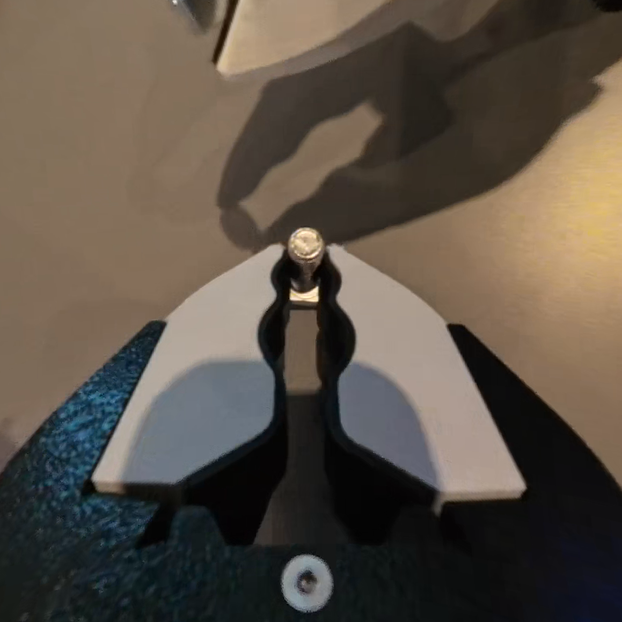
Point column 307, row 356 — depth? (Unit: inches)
6.0
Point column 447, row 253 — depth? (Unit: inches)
5.5
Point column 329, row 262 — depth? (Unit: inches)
4.7
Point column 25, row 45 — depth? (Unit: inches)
7.8
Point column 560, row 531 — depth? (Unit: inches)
2.4
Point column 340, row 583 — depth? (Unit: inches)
2.0
